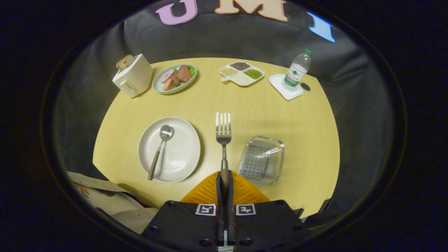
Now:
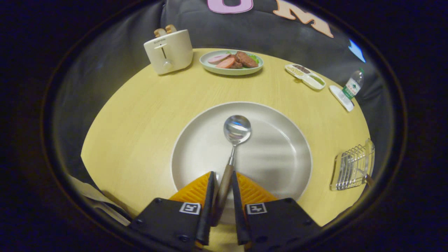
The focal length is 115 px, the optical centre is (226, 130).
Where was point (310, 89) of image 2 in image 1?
[239, 86]
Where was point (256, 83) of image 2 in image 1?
[187, 94]
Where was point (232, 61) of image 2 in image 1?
[170, 82]
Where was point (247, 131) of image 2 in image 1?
[169, 134]
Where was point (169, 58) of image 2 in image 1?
[133, 88]
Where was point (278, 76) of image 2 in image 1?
[209, 82]
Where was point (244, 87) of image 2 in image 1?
[178, 101]
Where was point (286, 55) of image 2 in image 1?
[235, 51]
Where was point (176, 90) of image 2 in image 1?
[141, 110]
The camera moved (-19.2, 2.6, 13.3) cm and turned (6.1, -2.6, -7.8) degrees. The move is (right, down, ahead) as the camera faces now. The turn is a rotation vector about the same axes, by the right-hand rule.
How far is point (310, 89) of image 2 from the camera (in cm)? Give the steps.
Match in image 1: (239, 86)
Lens distortion: too large to triangulate
Depth ≈ 28.6 cm
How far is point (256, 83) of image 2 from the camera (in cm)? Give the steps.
Match in image 1: (187, 94)
Lens distortion: too large to triangulate
Depth ≈ 28.7 cm
